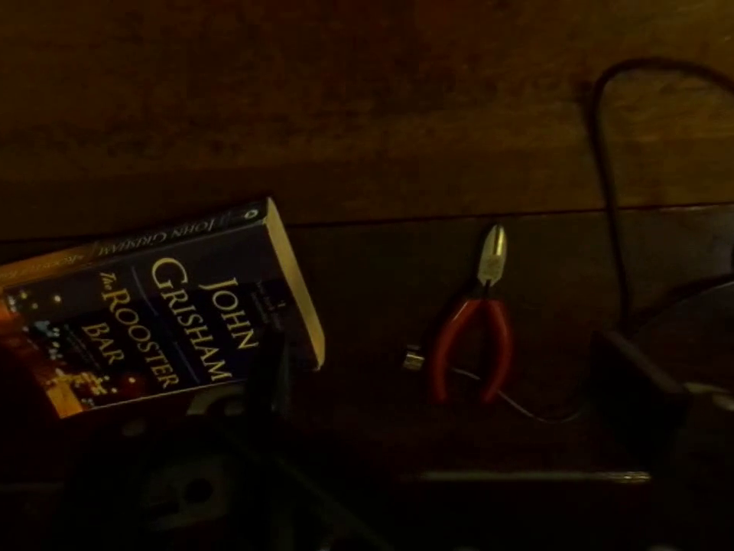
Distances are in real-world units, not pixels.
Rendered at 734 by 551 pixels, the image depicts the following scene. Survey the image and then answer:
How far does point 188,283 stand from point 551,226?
0.695ft

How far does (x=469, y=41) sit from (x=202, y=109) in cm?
14.3

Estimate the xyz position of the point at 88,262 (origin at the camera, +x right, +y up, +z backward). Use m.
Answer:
(-0.164, 0.008, -0.321)

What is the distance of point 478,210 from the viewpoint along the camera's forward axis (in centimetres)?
32.6

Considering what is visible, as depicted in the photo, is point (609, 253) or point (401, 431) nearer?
point (609, 253)

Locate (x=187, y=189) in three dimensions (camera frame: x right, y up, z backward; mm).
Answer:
(-105, 50, -322)

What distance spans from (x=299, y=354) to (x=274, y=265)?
6.4 centimetres

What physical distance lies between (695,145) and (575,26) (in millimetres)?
93

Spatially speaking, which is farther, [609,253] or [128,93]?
[609,253]

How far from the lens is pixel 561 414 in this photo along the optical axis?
1.331 feet

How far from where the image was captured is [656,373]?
0.13m

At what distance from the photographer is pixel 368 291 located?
13.97 inches

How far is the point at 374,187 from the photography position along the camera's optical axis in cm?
32.0

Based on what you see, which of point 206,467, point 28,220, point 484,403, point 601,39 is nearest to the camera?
point 206,467

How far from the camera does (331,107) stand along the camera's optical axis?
0.30 metres

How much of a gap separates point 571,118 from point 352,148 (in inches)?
4.54

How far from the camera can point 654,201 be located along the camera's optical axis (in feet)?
1.06

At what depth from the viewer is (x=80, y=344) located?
345mm

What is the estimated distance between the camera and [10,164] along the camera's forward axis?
31.6 cm

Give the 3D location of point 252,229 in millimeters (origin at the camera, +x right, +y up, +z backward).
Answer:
(-62, 25, -300)

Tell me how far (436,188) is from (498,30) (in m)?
0.09

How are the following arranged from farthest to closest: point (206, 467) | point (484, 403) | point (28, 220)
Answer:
point (484, 403)
point (28, 220)
point (206, 467)

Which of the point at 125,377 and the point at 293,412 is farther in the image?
the point at 293,412
